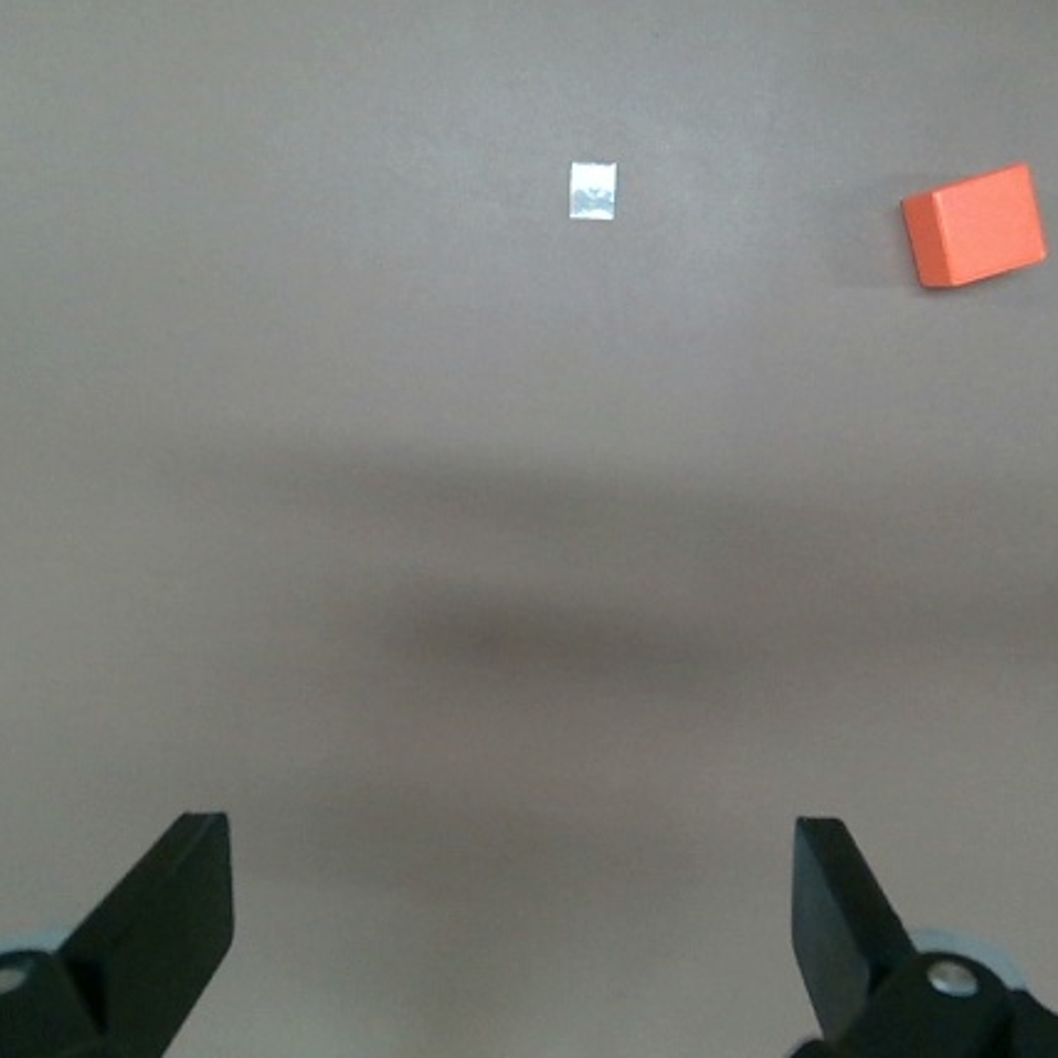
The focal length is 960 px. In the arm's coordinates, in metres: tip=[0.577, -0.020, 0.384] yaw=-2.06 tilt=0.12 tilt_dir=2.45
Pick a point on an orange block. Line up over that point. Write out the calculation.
Orange block: pixel (975, 230)
Where the gripper would land: (573, 446)
Gap right in the image ≈ 0.202 m
Gap up in the image ≈ 0.113 m
Image right, in the arm's axes = (cos(yaw), sin(yaw)) = (cos(-2.06), sin(-2.06)) = (-0.470, -0.883)
Image up, in the arm's axes = (-sin(yaw), cos(yaw)) = (0.883, -0.470)
Move = gap right × image right + gap up × image up = 0.202 × (-0.470, -0.883) + 0.113 × (0.883, -0.470) = (0.005, -0.231) m
New position = tip + move = (0.577, -0.020) + (0.005, -0.231) = (0.582, -0.251) m
Length of the move = √(0.005² + (-0.231)²) = 0.231 m
Already lined up (within 0.02 m)? 0.231 ≥ 0.02, so no
